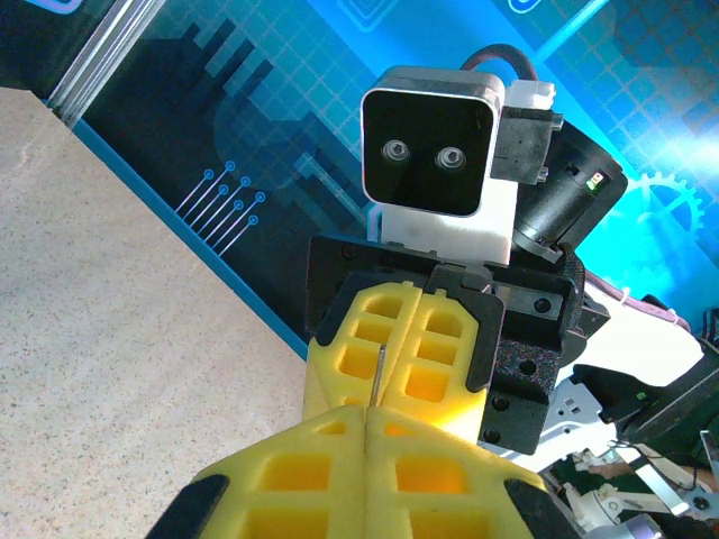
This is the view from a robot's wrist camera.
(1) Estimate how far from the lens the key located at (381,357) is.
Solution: About 4.4 in.
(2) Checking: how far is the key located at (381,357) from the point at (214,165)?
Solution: About 28.5 in.
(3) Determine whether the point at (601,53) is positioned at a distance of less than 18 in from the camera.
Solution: No.
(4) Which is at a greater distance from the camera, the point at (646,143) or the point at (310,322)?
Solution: The point at (646,143).
